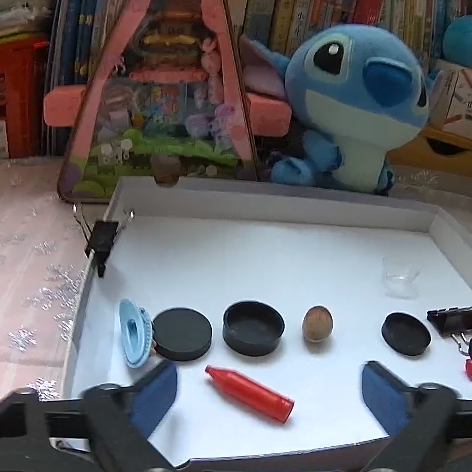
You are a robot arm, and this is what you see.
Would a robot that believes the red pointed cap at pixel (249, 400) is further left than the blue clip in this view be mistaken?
Yes.
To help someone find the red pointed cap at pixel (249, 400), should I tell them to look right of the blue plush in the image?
No.
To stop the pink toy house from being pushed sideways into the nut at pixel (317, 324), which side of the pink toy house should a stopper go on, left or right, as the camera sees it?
Right.
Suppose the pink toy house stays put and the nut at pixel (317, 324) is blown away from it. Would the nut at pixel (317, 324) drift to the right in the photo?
Yes.
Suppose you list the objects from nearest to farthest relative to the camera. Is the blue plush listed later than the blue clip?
Yes.
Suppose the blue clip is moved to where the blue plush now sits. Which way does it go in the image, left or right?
Right.
